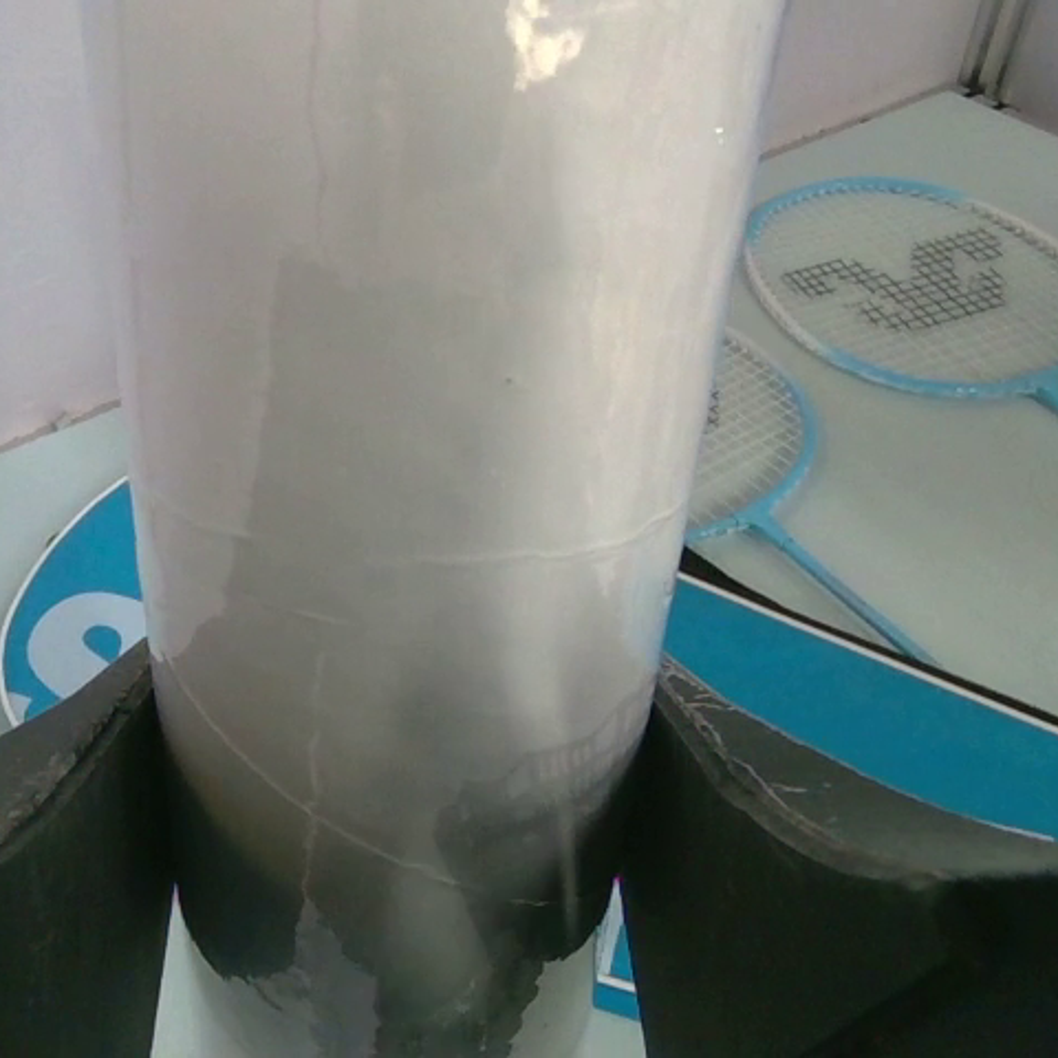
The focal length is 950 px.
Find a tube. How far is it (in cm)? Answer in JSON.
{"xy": [408, 397], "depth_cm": 7.6}
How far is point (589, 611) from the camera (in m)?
0.090
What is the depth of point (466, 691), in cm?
8.8
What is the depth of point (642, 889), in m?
0.123
